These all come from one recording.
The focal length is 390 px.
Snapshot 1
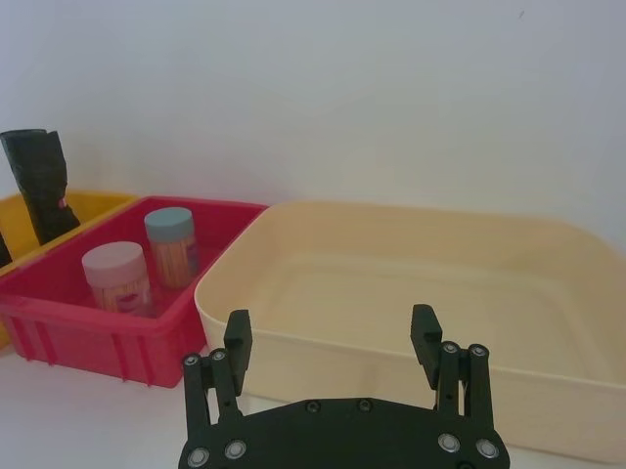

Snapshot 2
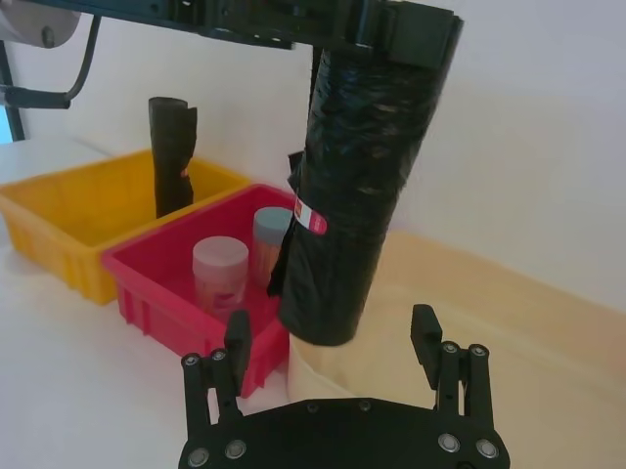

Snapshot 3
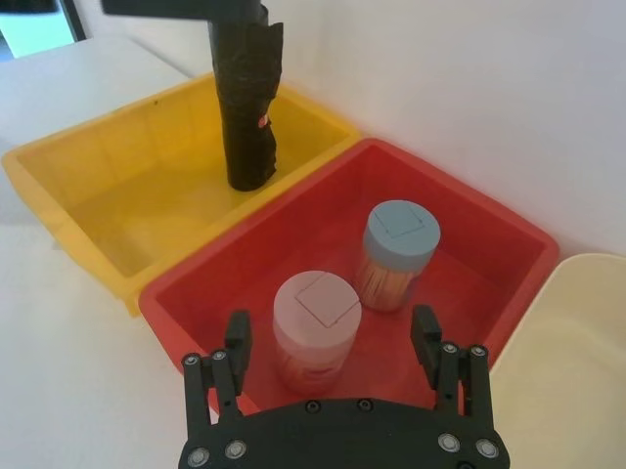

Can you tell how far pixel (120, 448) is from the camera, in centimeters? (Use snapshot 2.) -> about 27.2 cm
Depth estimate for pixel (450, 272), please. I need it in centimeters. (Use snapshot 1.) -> about 46.5 cm
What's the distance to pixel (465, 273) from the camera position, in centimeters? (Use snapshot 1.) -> about 46.2 cm
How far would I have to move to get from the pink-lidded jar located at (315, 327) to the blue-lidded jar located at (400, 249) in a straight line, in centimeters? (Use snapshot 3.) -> about 7.9 cm
